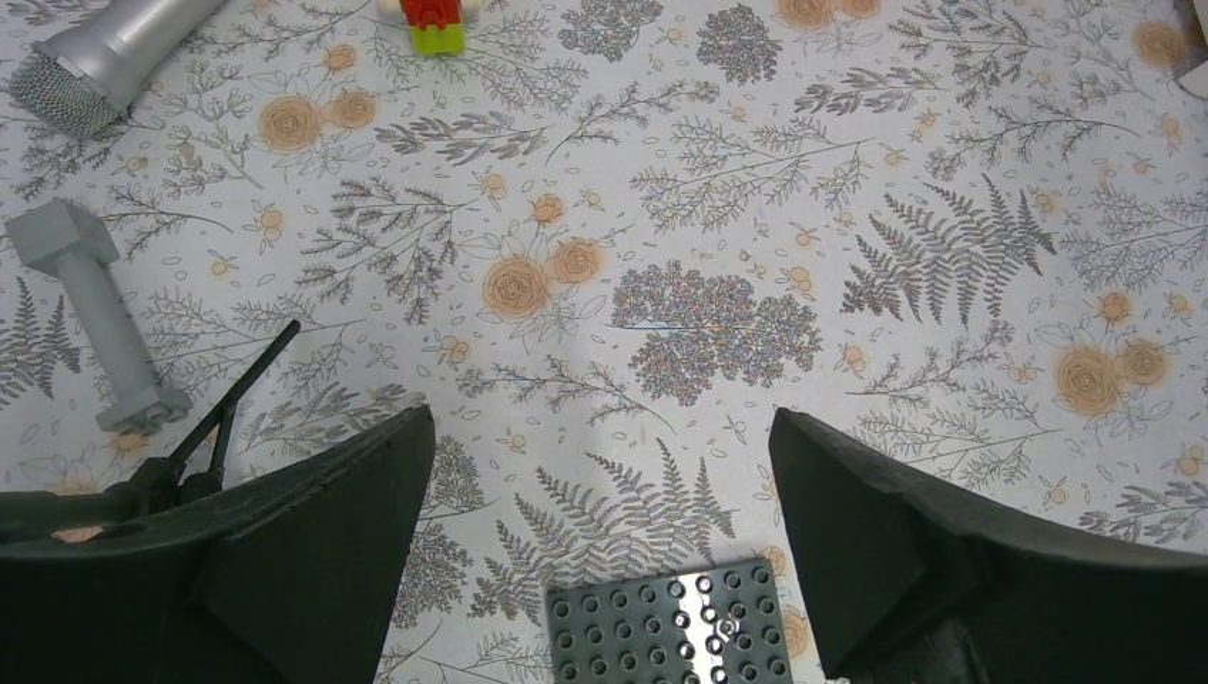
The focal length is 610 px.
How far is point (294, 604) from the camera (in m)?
0.087
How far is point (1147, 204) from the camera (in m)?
0.414
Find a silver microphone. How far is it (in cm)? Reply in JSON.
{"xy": [77, 79], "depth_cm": 34.3}
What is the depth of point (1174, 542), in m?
0.368
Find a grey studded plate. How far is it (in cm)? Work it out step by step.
Location: (681, 627)
Edge pixels: (552, 652), (781, 620)
Size in pixels = √((781 − 552)² + (652 − 620)²) = 231 px
Actual size ≈ 12.7 cm
Distance from the camera = focal length × actual size ÷ size in pixels = 610 × 12.7 ÷ 231 = 33.5 cm
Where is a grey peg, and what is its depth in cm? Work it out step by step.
Location: (60, 238)
Edge pixels: (44, 205), (153, 431)
Size in pixels = √((153 − 44)² + (431 − 205)²) = 251 px
Actual size ≈ 14.0 cm
Distance from the camera = focal length × actual size ÷ size in pixels = 610 × 14.0 ÷ 251 = 34.0 cm
